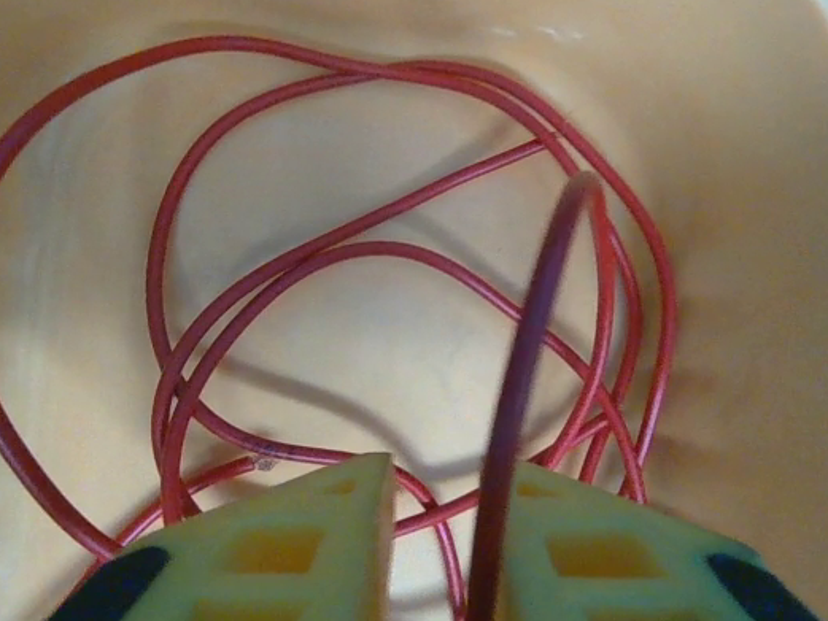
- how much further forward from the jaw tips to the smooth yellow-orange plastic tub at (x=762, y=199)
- 1.7 inches
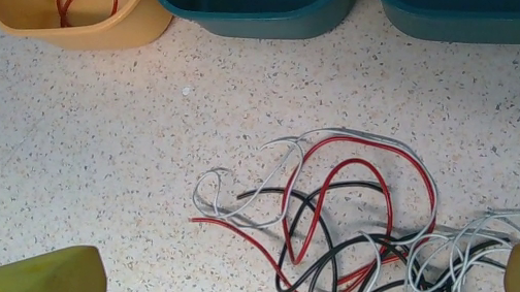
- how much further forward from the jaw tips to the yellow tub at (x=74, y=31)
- 9.9 inches
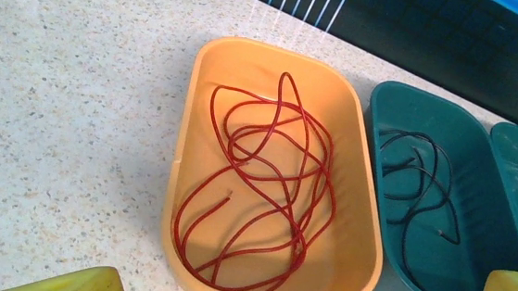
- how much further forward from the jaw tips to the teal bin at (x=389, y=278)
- 5.6 inches
